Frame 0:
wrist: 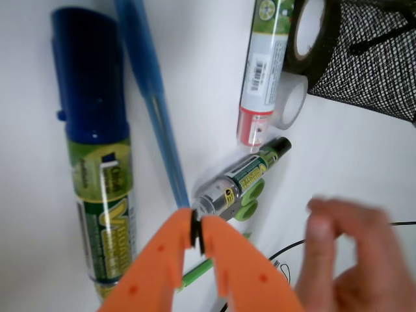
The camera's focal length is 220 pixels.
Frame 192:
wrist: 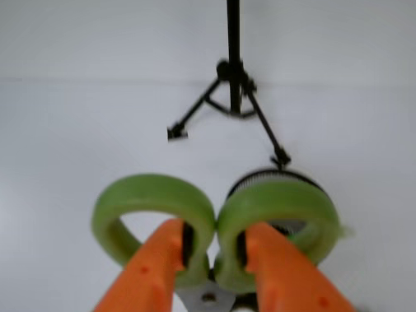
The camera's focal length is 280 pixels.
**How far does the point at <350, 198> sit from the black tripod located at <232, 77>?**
21.5 centimetres

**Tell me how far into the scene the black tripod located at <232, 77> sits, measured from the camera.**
36.9 centimetres

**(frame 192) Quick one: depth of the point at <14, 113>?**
52.2 centimetres

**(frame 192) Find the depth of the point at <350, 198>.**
34.6 centimetres

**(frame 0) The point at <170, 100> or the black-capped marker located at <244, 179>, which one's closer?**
The point at <170, 100>

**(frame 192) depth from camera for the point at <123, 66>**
51.7 centimetres

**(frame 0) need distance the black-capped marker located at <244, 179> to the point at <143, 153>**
8.6 centimetres

